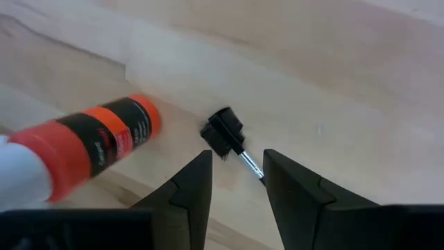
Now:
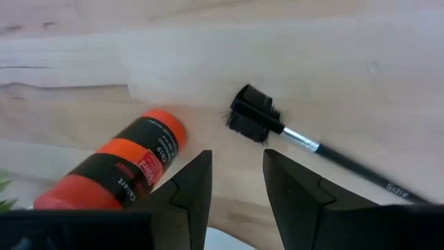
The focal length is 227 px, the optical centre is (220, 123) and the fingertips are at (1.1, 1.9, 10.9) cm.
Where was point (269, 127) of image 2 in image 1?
[232, 146]
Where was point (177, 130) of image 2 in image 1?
[155, 121]
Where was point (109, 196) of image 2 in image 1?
[85, 152]
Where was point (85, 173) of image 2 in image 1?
[68, 124]
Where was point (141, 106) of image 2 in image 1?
[129, 88]
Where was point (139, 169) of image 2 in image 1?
[115, 140]
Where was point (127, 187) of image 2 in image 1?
[101, 151]
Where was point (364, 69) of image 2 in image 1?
[314, 128]
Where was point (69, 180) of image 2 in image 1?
[53, 124]
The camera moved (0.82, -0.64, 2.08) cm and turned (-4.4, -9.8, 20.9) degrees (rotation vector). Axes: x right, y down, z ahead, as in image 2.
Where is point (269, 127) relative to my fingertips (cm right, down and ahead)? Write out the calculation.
Match in image 1: (232, 146)
Lens distortion: small
Corrected for the turn = (232, 146) rotated by (4.4, 9.8, -20.9) degrees = (275, 116)
Shift in y = 116 - 127 = -11 px
Pixels from centre = 116 - 123 = -7 px
Depth = (focal length · move down - pixels from centre · move ahead) / shift = (227 · (-0.64) - (-7) · 2.08) / (-11) = (-145.28 - (-14.56)) / (-11) = -130.72 / (-11) = 11.9 cm
Right of the camera = (x - centre x) · depth / focal length = (269 - 220) · 11.9 / 227 = 2.6 cm
Down from the camera = (y - centre y) · depth / focal length = (127 - 123) · 11.9 / 227 = 0.2 cm
From the fingertips = (right, down, depth) - fingertips = (2.6, 0.2, 11.9) - (1.1, 1.9, 10.9) = (1.5, -1.7, 1.0) cm
Between the fingers? maybe
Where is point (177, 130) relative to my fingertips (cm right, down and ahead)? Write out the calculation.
Match in image 1: (155, 121)
Lens distortion: small
Corrected for the turn = (155, 121) rotated by (4.4, 9.8, -20.9) degrees = (195, 120)
Shift in x = 195 - 177 = 18 px
Pixels from centre = 195 - 220 = -25 px
Depth = (focal length · move right - pixels from centre · move ahead) / shift = (227 · 0.82 - (-25) · 2.08) / 18 = (186.14 - (-52)) / 18 = 238.14 / 18 = 13.2 cm
Right of the camera = (x - centre x) · depth / focal length = (177 - 220) · 13.2 / 227 = -2.5 cm
Down from the camera = (y - centre y) · depth / focal length = (130 - 123) · 13.2 / 227 = 0.4 cm
From the fingertips = (right, down, depth) - fingertips = (-2.5, 0.4, 13.2) - (1.1, 1.9, 10.9) = (-3.6, -1.5, 2.3) cm
Between the fingers? no
